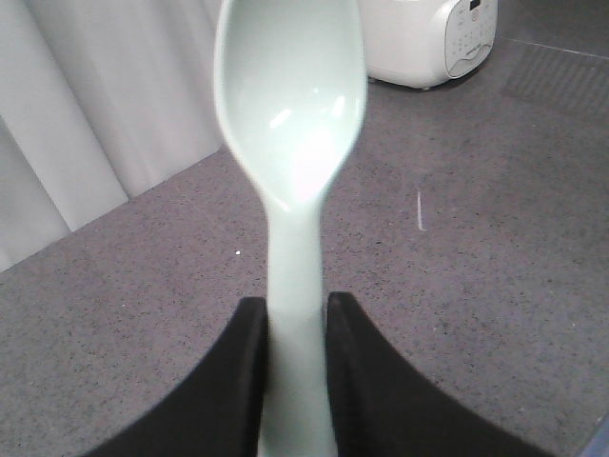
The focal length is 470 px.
How far away does the spot at <298, 418> sit from the point where this was shot? No need to be exact. Use a full sentence.
The camera is separated from the spot at <298, 418> by 10 cm.
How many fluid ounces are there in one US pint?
There are 16 US fluid ounces in one US pint.
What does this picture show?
A pale mint-green spoon is seen close up between dark gripper fingers, above a dark speckled surface with pale vertical panels or folds and a white rounded object behind.
depth of the spoon located at <290, 104>
No need to be exact. Use a full sentence.
Along the camera's viewing axis, the spoon located at <290, 104> is 13 cm out.
If you measured from the camera, would the spot at <366, 23> or the spot at <458, 269> be closer? Use a full sentence.
Comparing how far the spot at <366, 23> and the spot at <458, 269> are from the camera, the nearer is the spot at <458, 269>.
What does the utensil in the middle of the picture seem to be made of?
Smooth plastic or silicone
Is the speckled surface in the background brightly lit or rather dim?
Rather dim
what's the real distance the spot at <312, 330> to the spoon located at <290, 104>
No need to be exact. Use a full sentence.
distance from the spot at <312, 330> to the spoon located at <290, 104> is roughly 7 cm
